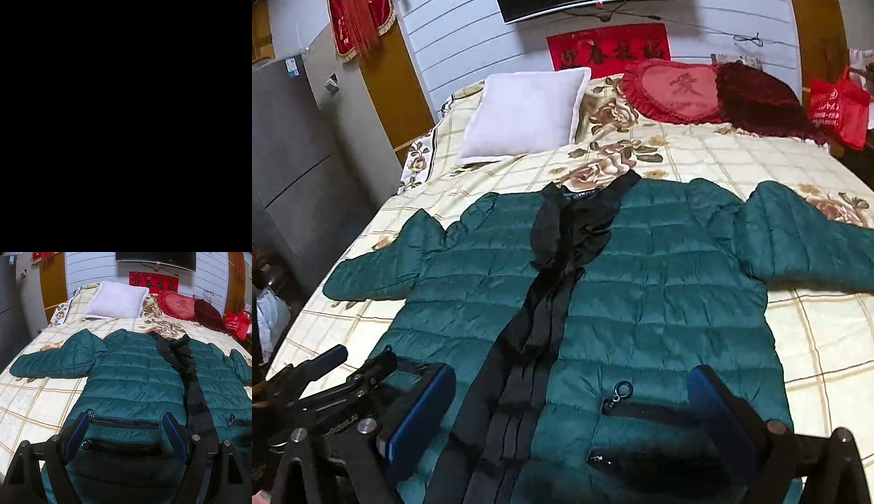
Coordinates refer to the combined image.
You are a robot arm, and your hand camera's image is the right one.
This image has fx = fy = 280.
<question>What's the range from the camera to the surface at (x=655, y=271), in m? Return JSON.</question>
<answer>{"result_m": 0.290}</answer>
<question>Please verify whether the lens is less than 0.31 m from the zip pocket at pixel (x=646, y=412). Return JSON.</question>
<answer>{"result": true}</answer>
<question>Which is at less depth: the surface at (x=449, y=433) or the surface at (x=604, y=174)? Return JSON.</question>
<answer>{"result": "surface at (x=449, y=433)"}</answer>
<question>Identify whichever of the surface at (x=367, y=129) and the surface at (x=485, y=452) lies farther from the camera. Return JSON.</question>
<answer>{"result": "surface at (x=367, y=129)"}</answer>
